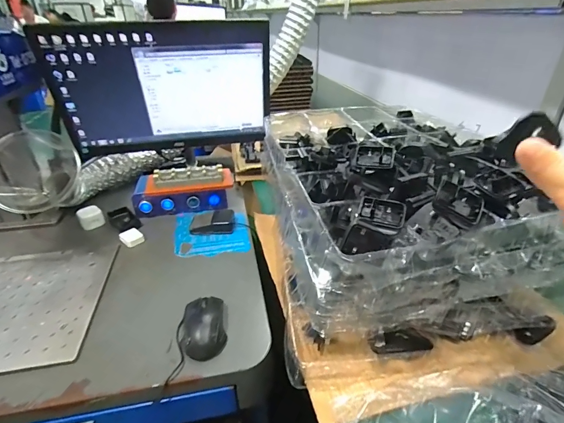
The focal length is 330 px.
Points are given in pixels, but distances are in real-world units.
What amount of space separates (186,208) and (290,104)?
90.6cm

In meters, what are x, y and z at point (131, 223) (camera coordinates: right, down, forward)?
(-0.348, 0.028, 0.755)

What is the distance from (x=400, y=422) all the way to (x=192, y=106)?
74.4 cm

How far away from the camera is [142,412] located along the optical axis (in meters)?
0.45

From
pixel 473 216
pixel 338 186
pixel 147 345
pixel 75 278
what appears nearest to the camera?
pixel 473 216

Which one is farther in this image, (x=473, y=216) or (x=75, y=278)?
(x=75, y=278)

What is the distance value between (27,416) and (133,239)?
34.5 cm

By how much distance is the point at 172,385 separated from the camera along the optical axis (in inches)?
17.27

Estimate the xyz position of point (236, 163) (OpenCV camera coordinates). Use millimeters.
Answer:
(-135, -142, 956)

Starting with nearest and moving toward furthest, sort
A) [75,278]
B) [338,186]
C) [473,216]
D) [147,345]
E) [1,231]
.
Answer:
[473,216] < [338,186] < [147,345] < [75,278] < [1,231]

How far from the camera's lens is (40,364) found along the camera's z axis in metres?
0.46

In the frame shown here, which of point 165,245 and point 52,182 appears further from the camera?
point 52,182

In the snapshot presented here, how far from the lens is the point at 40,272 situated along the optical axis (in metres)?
0.61

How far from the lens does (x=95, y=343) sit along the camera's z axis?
48.7 cm

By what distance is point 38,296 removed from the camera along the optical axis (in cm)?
56.3

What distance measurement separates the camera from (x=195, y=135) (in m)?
0.80

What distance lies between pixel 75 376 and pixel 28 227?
46.2 cm

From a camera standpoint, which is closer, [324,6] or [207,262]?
[207,262]

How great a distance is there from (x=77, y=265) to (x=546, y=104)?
1153 millimetres

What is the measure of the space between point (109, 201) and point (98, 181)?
6.5 cm

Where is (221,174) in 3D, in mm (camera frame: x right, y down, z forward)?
(-147, -90, 798)

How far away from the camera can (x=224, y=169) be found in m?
0.82

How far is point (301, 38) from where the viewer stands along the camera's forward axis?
1.04 meters
